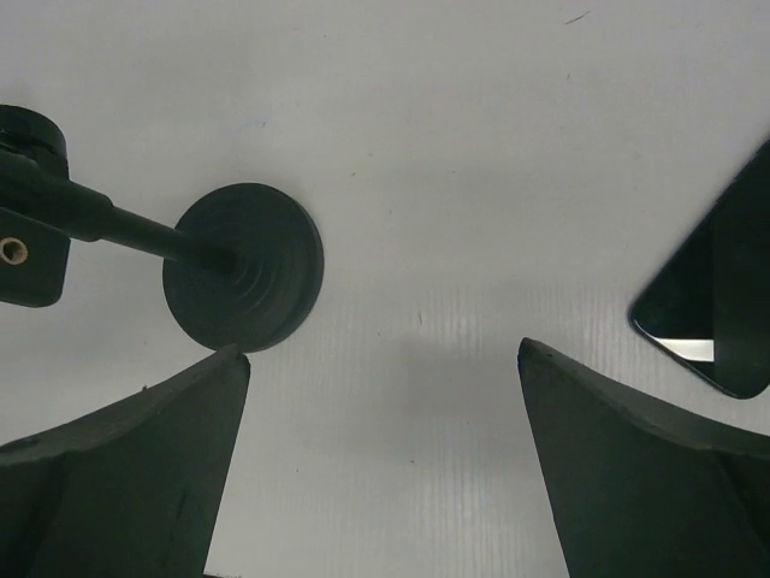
Query: Distance from the end of the fingers to the round mount near (x=249, y=307), please. Report lengths in mm. Tell me briefly.
Result: Right now, the round mount near (x=249, y=307) is 167 mm from the gripper tips.
Query: Distance from the end of the fingers to the black stand near (x=242, y=253), please. Report lengths in mm. Tell me briefly.
Result: Right now, the black stand near (x=242, y=253) is 178 mm from the gripper tips.
Query: Distance from the end of the fingers to the phone near (x=704, y=310), please. Report lengths in mm. Tell me briefly.
Result: Right now, the phone near (x=704, y=310) is 182 mm from the gripper tips.
